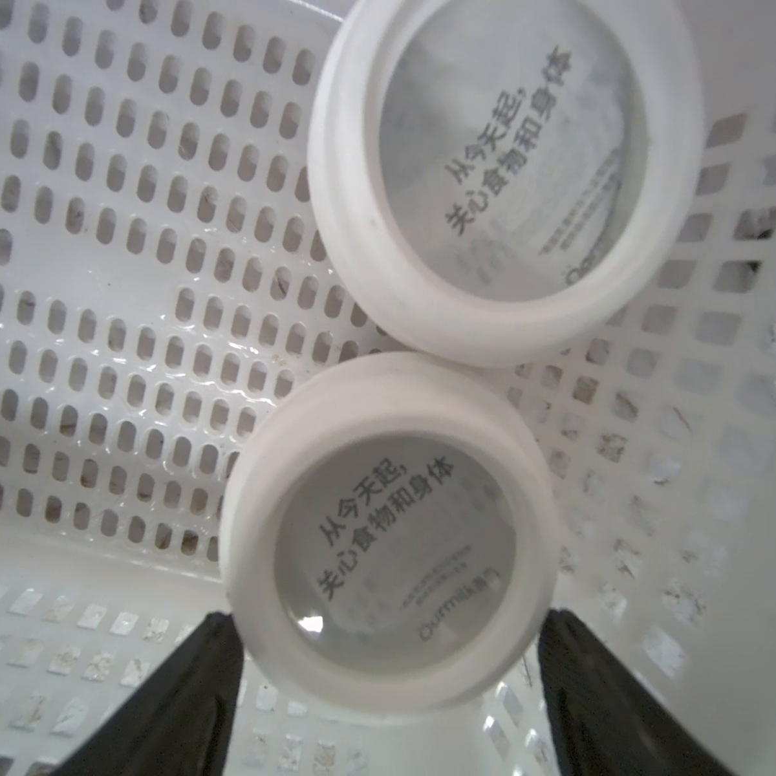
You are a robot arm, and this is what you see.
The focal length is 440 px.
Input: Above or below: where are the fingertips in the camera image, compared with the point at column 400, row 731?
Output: above
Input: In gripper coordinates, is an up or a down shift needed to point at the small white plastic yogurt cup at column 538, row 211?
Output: up
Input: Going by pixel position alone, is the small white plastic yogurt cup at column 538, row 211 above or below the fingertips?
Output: above
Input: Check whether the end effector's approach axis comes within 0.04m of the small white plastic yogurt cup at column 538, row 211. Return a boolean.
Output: false
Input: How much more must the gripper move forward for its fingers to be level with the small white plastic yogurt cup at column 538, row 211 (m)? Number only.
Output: 0.017
